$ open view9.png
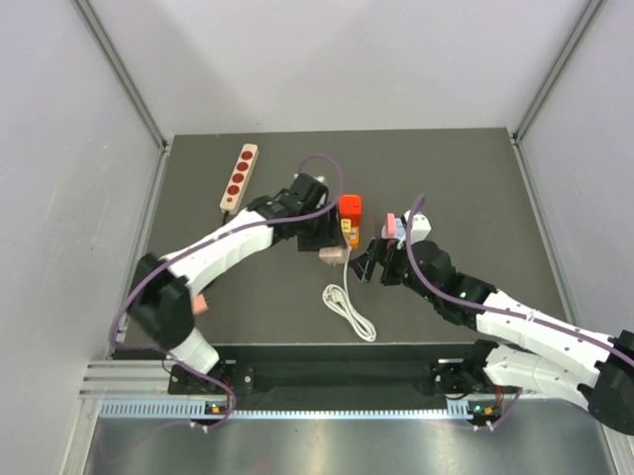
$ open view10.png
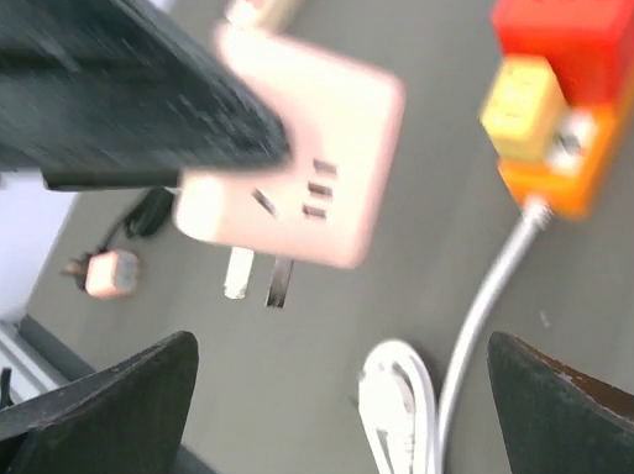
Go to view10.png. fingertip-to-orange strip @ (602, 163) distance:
20.9 cm
